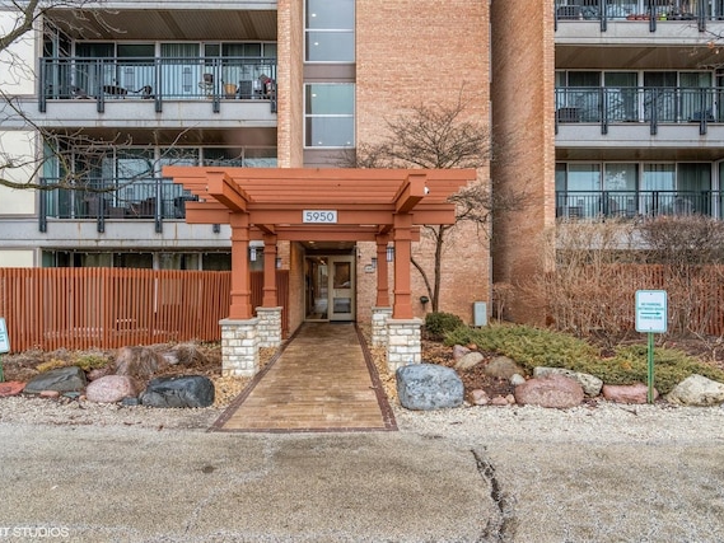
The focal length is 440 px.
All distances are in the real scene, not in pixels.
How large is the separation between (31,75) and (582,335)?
16.1 m

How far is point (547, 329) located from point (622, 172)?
851 centimetres

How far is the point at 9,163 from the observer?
7338mm

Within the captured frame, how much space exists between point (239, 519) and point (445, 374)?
359 cm

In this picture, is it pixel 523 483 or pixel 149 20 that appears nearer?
pixel 523 483

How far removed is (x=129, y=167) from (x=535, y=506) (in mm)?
14597

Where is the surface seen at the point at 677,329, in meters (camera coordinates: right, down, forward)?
(7.01, 1.30, 9.72)

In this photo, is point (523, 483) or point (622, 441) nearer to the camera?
point (523, 483)

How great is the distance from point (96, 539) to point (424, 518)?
7.68ft

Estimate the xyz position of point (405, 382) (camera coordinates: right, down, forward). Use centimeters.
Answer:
(61, 155, 621)

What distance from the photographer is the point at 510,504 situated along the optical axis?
3.58 meters

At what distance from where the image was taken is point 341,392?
22.4ft

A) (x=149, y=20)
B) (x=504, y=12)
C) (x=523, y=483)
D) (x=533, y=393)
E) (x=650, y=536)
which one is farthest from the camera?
(x=504, y=12)

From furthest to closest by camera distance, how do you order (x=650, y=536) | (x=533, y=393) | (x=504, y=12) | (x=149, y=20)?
1. (x=504, y=12)
2. (x=149, y=20)
3. (x=533, y=393)
4. (x=650, y=536)

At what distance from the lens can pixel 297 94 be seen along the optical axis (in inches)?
543

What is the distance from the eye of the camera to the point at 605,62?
48.0 feet

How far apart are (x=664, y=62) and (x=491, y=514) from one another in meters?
16.7

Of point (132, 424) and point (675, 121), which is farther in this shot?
point (675, 121)

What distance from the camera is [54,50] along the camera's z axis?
43.5ft

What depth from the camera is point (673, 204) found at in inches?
539

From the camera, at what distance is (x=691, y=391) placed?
6208 mm

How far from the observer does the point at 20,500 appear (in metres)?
3.67

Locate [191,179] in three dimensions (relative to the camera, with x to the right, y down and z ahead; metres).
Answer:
(-2.68, -1.44, 7.05)
